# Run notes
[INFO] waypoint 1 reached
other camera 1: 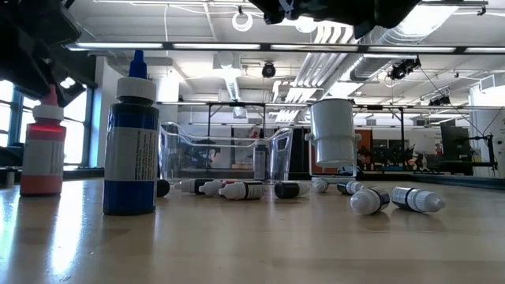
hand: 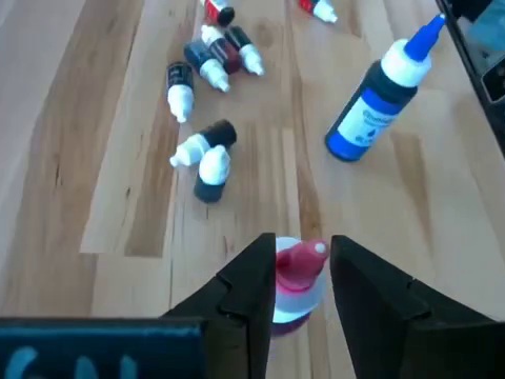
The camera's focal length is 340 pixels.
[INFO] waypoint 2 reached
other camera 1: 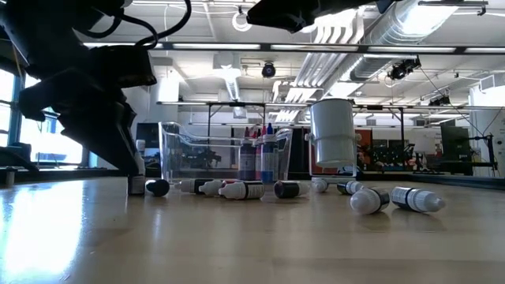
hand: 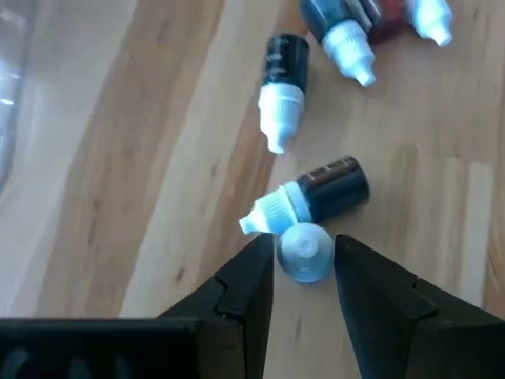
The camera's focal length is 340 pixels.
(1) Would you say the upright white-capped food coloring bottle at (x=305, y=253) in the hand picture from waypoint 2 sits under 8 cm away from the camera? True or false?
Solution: False
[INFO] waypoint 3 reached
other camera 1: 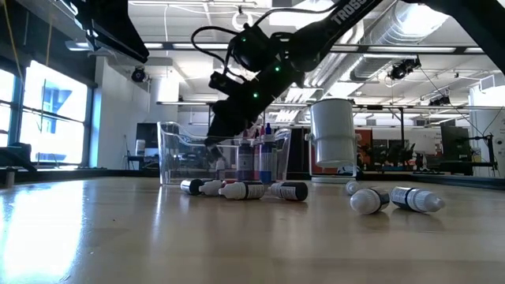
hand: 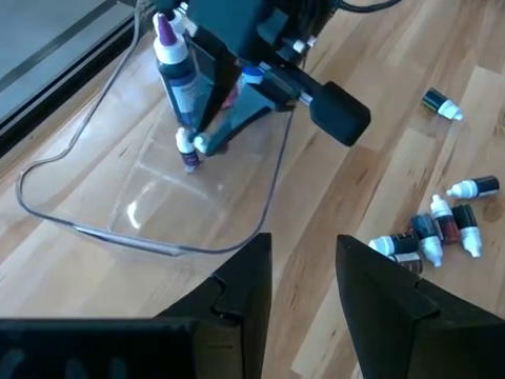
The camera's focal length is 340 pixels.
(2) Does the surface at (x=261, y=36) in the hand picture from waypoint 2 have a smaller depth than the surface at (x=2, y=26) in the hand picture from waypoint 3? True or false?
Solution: True
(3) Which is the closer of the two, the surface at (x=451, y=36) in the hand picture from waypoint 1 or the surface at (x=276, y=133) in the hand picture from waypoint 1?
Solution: surface at (x=276, y=133) in the hand picture from waypoint 1
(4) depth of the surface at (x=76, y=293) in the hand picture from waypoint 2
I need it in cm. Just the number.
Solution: 14.3
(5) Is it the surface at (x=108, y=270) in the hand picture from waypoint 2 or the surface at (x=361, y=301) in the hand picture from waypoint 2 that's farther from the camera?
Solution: surface at (x=108, y=270) in the hand picture from waypoint 2
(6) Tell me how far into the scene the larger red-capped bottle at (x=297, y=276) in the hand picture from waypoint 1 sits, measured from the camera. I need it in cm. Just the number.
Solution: 11.1
